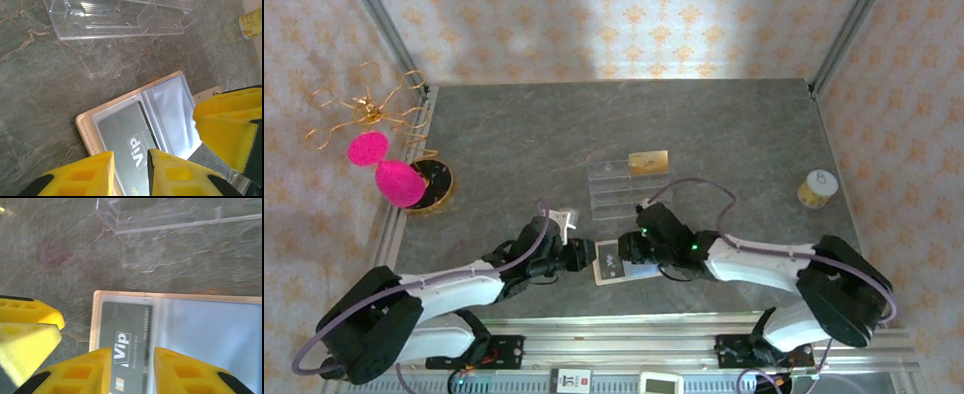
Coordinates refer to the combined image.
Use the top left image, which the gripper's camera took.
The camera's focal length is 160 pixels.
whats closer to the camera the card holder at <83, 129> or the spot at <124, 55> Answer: the card holder at <83, 129>
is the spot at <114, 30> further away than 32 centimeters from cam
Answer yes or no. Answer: no
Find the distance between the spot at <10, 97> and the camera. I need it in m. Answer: 0.103 meters
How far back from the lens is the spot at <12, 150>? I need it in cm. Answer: 9.9 centimeters
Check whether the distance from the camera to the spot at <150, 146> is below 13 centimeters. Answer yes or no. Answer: no
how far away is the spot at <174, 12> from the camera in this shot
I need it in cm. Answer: 25.0 centimeters
